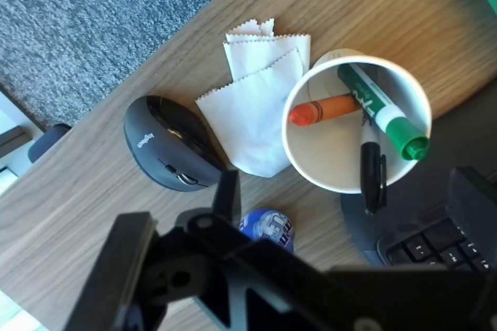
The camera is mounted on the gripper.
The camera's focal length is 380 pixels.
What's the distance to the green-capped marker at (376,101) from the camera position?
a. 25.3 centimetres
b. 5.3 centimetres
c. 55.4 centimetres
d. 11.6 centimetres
a. 25.3 centimetres
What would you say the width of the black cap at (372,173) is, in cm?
1.6 centimetres.
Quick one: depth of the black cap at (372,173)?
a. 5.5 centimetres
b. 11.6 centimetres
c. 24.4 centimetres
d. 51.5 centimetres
c. 24.4 centimetres
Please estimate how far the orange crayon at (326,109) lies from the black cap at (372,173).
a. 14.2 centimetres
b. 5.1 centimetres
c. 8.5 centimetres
b. 5.1 centimetres
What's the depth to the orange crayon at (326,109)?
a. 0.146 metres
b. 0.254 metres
b. 0.254 metres
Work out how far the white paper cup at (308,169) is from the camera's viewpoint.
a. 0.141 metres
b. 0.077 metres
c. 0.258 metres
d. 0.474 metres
c. 0.258 metres
